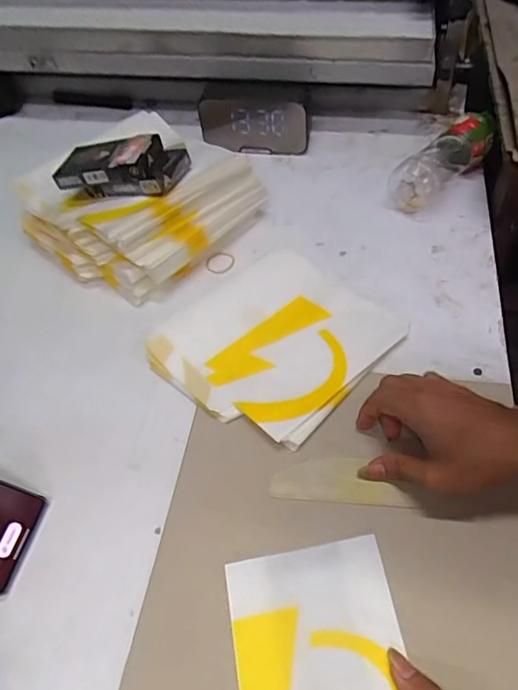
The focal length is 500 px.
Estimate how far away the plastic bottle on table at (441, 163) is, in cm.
60.1
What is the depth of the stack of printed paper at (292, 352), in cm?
49.0
